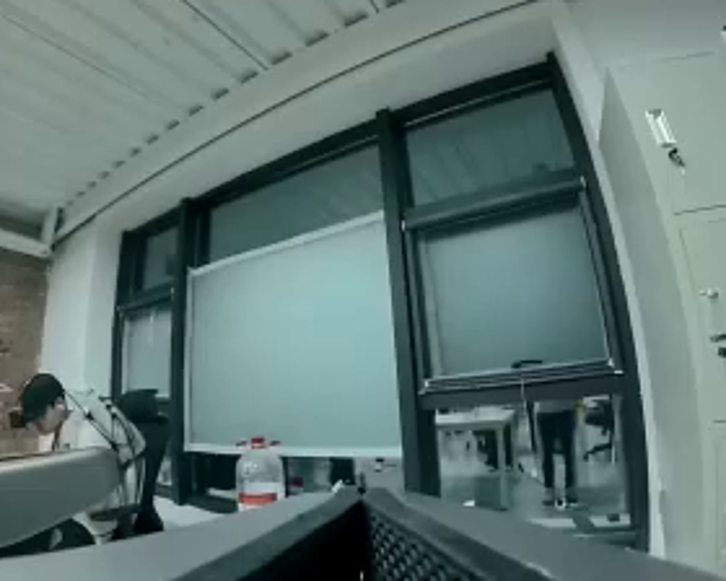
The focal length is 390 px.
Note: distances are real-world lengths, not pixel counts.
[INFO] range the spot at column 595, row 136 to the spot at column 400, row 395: 129 centimeters.
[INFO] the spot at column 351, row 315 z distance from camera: 197 centimeters.
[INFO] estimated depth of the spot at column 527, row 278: 161 centimeters.
